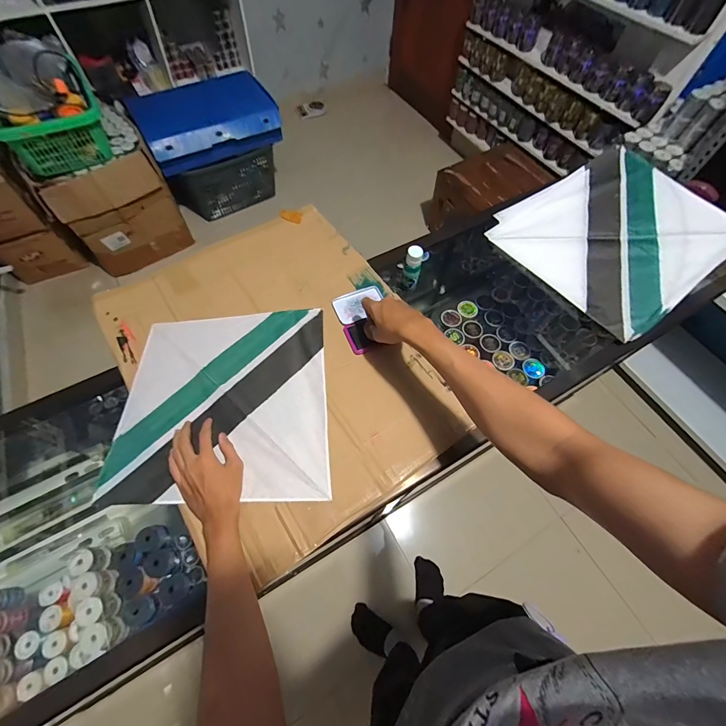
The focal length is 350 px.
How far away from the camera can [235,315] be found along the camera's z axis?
678 millimetres

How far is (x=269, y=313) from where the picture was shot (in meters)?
0.669

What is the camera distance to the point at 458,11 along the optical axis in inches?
70.83

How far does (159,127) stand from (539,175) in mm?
1818

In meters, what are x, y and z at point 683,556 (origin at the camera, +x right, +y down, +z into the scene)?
(0.212, 0.128, 0.230)

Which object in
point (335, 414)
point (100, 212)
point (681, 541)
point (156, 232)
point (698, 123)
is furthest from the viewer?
point (156, 232)

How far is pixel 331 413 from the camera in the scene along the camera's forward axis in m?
0.600

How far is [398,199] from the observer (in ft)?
7.452

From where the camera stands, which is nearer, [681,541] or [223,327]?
[681,541]

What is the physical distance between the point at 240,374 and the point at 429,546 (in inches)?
42.27

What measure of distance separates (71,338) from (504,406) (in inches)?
96.79

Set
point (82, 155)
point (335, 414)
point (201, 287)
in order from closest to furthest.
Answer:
point (335, 414), point (201, 287), point (82, 155)

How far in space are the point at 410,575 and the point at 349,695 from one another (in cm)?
39.7

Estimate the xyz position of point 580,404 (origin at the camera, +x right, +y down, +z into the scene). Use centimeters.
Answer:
(107.6, 20.7, 172.6)

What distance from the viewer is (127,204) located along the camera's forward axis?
1.583 meters

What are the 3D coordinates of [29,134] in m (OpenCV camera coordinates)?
(-1.250, -0.857, 1.303)

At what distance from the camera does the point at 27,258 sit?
173.0cm

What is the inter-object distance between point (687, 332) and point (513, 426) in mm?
2025

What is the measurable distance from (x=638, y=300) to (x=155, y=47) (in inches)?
99.77

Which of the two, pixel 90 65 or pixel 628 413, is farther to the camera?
pixel 90 65

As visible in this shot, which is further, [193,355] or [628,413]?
[628,413]

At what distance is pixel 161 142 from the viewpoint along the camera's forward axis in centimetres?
158.8

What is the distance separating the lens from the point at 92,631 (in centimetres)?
60.0
